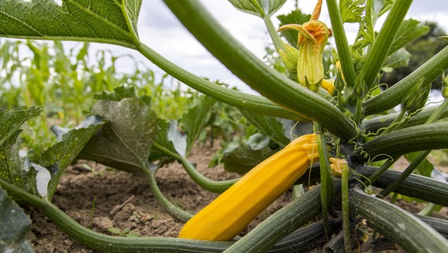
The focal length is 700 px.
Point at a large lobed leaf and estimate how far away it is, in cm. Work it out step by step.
Position in the image: (123, 131)
Edges: (116, 168), (131, 88)
Size in pixels = sqrt((131 - 116)^2 + (168 - 88)^2) = 81 px
True size: about 13.0 cm
Depth = focal length * true size / size in pixels = 700 * 13.0 / 81 = 112.3 cm
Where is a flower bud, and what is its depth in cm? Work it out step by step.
Position in the image: (289, 58)
Edges: (285, 43), (295, 74)
Size in pixels = sqrt((295 - 285)^2 + (74 - 43)^2) = 33 px
True size: about 4.1 cm
Depth = focal length * true size / size in pixels = 700 * 4.1 / 33 = 87.0 cm
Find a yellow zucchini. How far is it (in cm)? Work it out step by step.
Position in the image: (252, 192)
Edges: (187, 238), (315, 143)
Size in pixels = sqrt((315 - 187)^2 + (238 - 143)^2) = 159 px
True size: about 19.1 cm
Depth = focal length * true size / size in pixels = 700 * 19.1 / 159 = 84.1 cm
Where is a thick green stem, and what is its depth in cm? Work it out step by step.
Position in the image: (219, 89)
Edges: (137, 48), (308, 119)
Size in pixels = sqrt((308 - 137)^2 + (119 - 48)^2) = 185 px
True size: about 22.2 cm
Depth = focal length * true size / size in pixels = 700 * 22.2 / 185 = 84.0 cm
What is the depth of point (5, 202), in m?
0.726
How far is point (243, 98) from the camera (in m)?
0.839
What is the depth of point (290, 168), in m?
0.845
